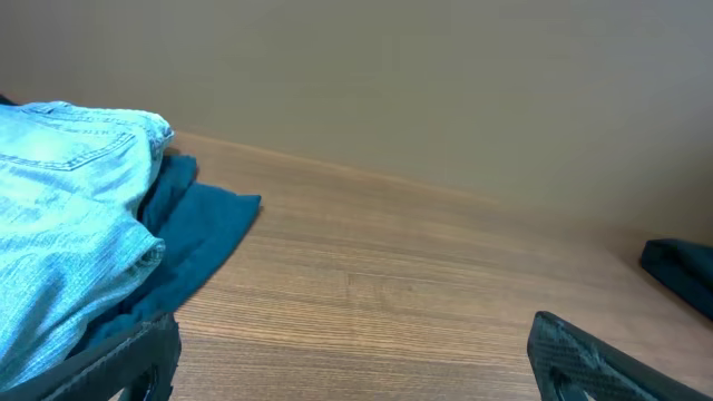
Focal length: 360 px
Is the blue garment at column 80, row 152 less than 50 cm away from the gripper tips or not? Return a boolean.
True

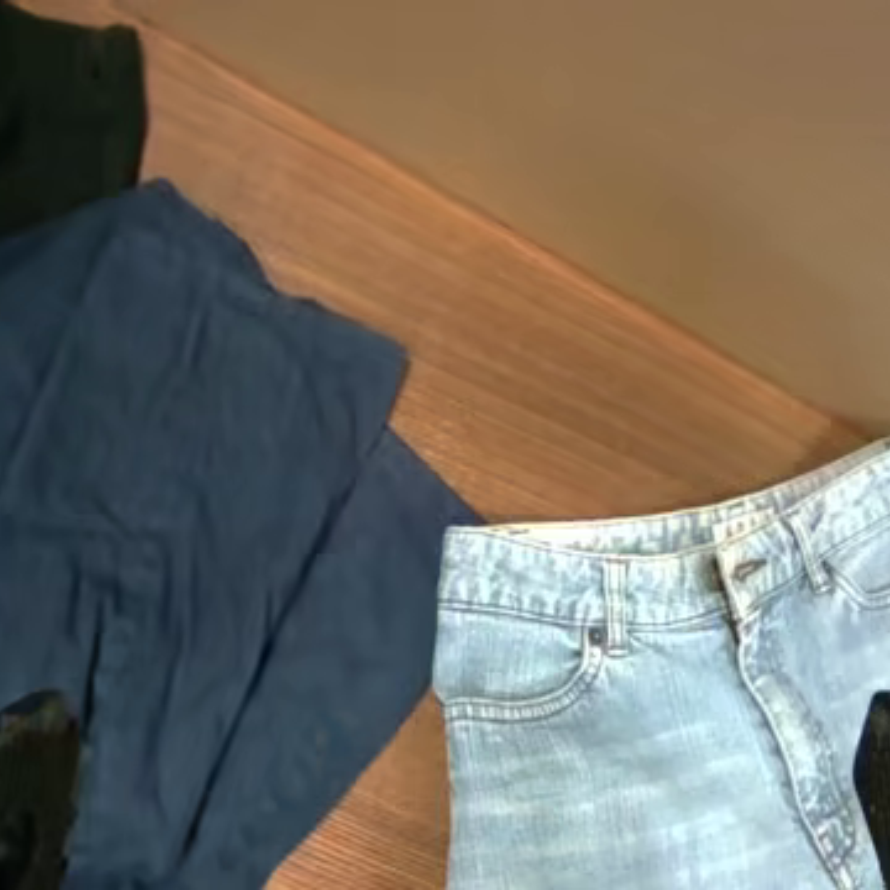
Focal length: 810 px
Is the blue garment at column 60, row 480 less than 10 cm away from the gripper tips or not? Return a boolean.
False

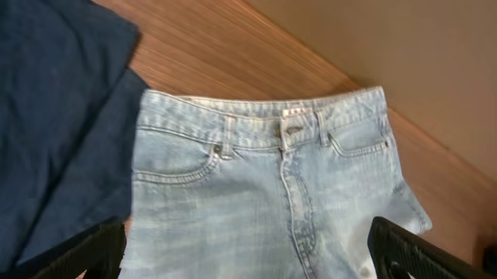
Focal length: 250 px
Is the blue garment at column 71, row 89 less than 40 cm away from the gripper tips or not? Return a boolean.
True

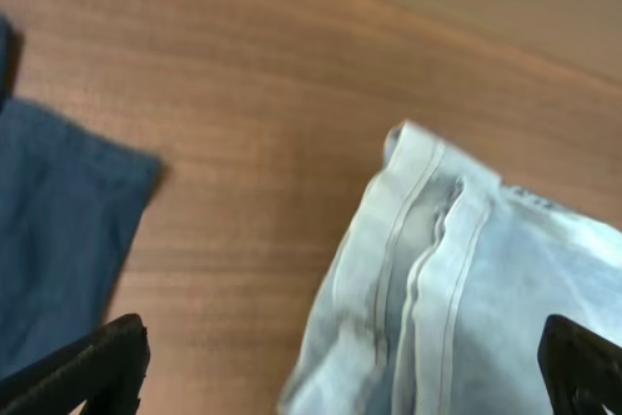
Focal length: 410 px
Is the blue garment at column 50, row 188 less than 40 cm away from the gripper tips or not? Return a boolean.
True

